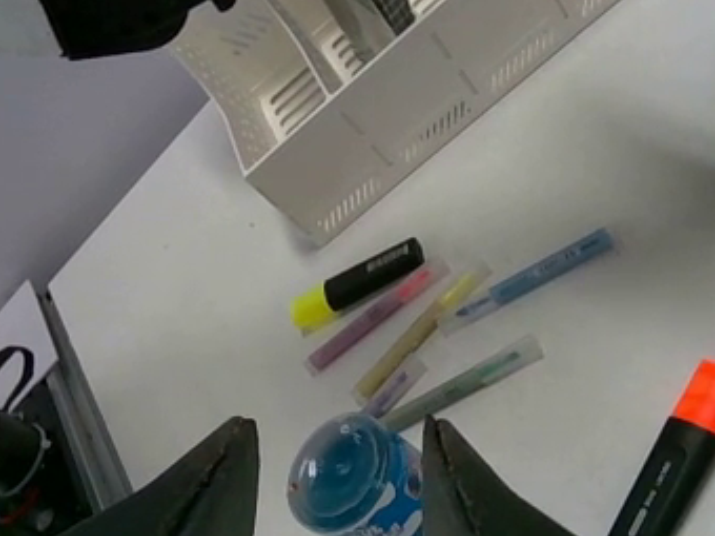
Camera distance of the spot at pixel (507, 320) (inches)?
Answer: Around 19.1 in.
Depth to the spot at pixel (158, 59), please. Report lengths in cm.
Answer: Roughly 93.7 cm from the viewpoint.
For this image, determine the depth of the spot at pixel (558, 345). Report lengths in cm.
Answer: Approximately 45.4 cm.
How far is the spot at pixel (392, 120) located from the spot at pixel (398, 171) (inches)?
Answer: Close to 1.6 in.
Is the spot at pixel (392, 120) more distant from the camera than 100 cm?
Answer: no
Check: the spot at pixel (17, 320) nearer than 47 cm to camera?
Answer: no
